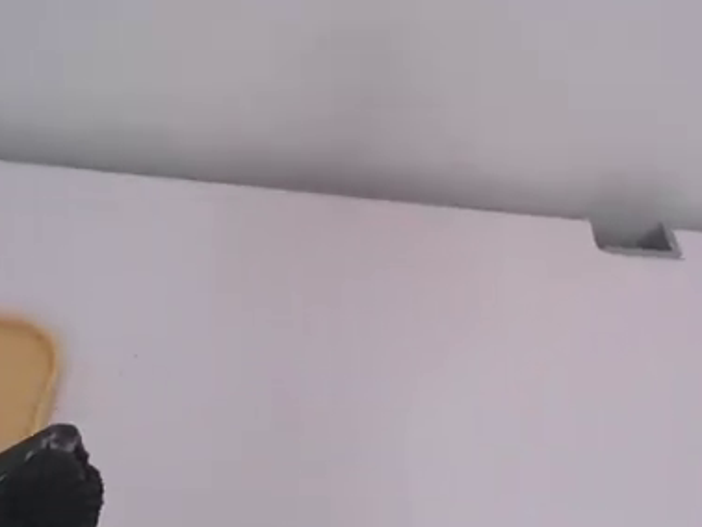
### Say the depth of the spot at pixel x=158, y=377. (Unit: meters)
0.41

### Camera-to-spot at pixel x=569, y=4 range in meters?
0.42

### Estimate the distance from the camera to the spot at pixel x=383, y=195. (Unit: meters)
0.54

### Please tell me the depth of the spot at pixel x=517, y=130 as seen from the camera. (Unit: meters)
0.49

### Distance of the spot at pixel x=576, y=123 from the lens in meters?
0.48

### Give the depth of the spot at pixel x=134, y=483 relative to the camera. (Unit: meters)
0.37

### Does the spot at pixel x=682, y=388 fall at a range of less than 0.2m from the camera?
no

